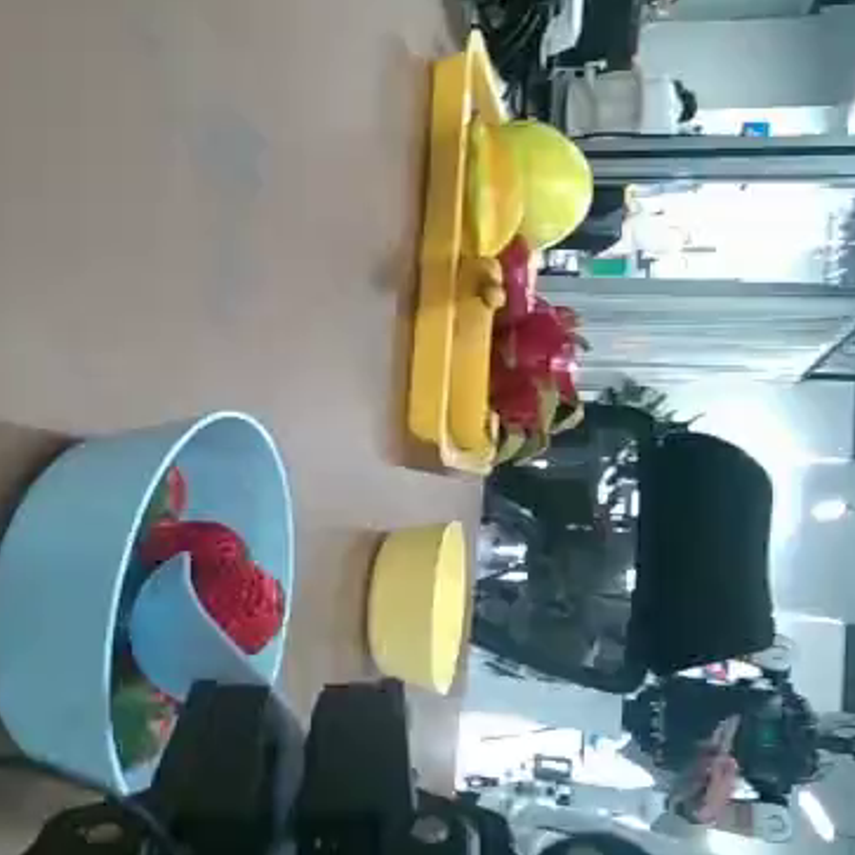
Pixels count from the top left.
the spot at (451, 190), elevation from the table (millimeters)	24
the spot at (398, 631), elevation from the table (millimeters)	27
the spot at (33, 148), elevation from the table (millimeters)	0
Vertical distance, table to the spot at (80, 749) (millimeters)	41
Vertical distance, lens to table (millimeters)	163
